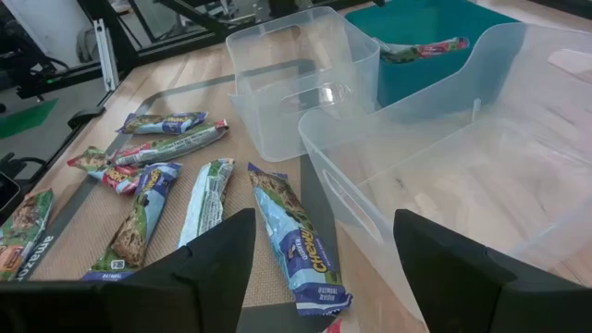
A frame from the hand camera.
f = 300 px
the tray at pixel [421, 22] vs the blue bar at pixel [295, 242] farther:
The tray.
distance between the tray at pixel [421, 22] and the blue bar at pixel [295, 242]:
14.3 inches.
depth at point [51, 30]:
92.2 inches.
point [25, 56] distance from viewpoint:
25.8 inches.
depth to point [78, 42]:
100.2 inches.
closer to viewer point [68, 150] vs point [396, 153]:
Point [396, 153].
